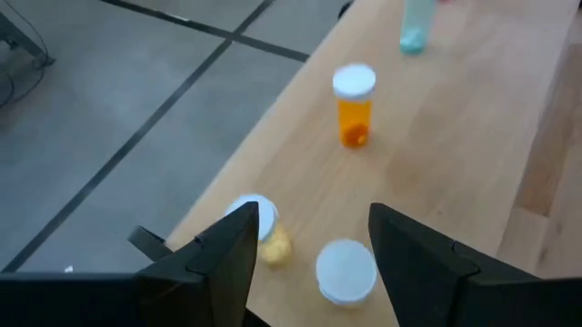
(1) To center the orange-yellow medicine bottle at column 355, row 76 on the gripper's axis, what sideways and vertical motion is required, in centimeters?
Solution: 2.8 cm to the right / 4.5 cm up
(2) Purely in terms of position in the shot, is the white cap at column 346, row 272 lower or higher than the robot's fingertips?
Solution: lower
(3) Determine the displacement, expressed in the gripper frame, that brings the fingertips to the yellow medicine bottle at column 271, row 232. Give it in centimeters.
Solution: 2.1 cm to the left / 2.6 cm down / 2.9 cm forward
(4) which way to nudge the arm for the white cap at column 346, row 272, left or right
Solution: right
